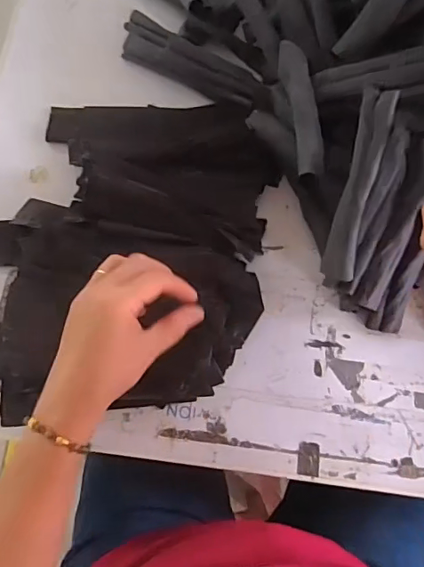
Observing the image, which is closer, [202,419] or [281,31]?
[202,419]

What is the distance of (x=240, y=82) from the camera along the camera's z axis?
612mm

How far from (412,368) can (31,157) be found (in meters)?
0.51

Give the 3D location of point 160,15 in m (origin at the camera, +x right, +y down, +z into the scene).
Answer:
(-0.071, -0.370, 0.682)

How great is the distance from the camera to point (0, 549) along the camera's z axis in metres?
0.34

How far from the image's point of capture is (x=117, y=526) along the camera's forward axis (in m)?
0.56

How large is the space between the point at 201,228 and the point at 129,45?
0.29m

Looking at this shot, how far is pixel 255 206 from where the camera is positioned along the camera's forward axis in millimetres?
573

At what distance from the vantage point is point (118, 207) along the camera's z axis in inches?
20.32

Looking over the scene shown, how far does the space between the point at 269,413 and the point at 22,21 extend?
0.59 metres

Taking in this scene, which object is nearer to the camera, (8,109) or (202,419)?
(202,419)

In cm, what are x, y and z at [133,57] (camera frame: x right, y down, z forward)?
(-10.2, -29.3, 64.1)

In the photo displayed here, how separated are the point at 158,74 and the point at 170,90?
0.03m

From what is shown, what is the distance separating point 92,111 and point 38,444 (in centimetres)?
42.7

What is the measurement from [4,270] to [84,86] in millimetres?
257

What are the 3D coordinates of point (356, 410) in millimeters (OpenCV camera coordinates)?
(154, 135, 533)

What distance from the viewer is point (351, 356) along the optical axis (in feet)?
1.80

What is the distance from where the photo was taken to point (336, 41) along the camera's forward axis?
0.57 m

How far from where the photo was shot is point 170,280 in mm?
399

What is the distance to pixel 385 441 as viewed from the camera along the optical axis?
0.52 metres
